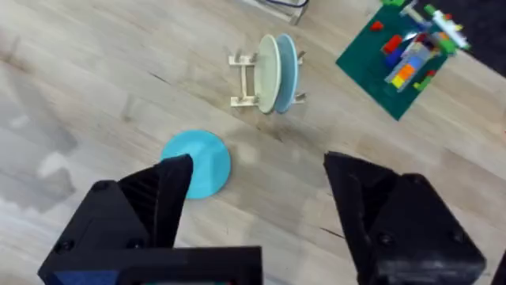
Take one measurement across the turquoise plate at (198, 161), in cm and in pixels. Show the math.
Actual size ≈ 11.6 cm
Edge pixels: (180, 133), (219, 191)
Size in pixels = √((219 - 180)² + (191 - 133)²) = 70 px
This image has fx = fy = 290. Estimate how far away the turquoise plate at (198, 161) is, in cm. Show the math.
Depth = focal length × actual size / size in pixels = 290 × 11.6 / 70 = 48.1 cm
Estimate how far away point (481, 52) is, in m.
1.58
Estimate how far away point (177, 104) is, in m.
0.48
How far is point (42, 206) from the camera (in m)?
0.46
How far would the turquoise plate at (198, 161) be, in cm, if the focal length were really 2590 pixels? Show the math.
Depth = focal length × actual size / size in pixels = 2590 × 11.6 / 70 = 429.2 cm
